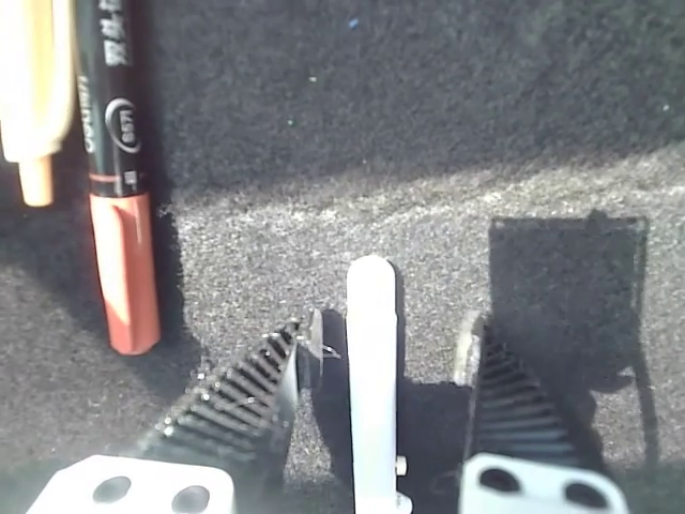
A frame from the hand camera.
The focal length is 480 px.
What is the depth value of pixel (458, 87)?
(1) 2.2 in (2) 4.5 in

(2)

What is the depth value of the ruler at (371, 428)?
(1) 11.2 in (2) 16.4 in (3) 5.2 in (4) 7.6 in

(3)

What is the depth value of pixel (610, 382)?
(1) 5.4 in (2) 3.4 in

(1)

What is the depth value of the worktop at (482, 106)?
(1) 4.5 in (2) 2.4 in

(1)

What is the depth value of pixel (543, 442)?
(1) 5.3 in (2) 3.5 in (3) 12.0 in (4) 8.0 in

(2)

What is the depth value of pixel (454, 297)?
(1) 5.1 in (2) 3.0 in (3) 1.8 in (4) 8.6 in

(1)

